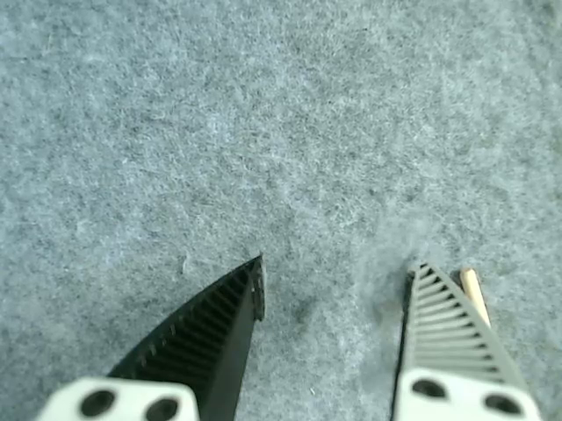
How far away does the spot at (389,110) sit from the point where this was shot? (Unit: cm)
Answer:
14.6 centimetres
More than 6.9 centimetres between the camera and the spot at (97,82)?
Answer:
yes
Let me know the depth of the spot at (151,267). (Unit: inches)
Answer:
6.0 inches
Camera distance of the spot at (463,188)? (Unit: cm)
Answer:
15.2 centimetres
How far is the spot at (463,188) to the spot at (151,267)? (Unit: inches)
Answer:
4.9 inches
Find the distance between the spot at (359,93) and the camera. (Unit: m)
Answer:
0.145 metres
